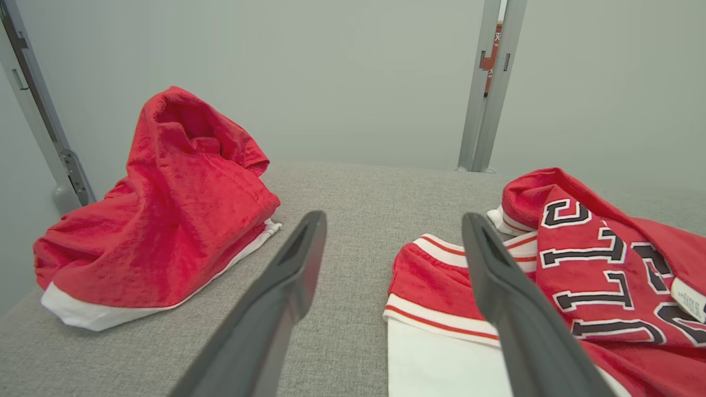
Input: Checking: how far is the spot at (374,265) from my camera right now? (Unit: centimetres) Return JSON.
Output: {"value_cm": 28.2}
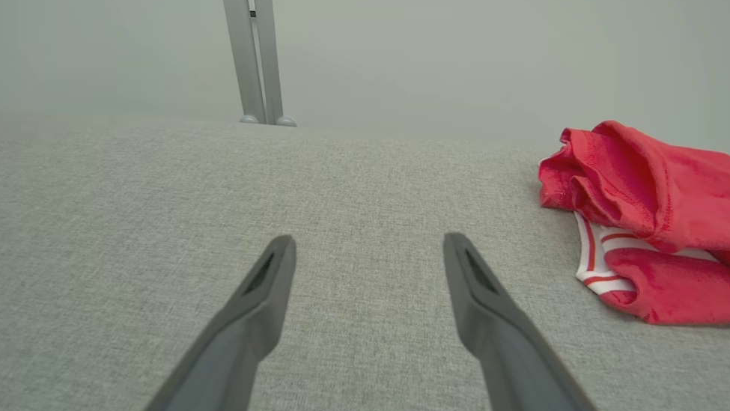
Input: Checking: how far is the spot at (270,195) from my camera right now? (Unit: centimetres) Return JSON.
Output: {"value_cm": 26.3}
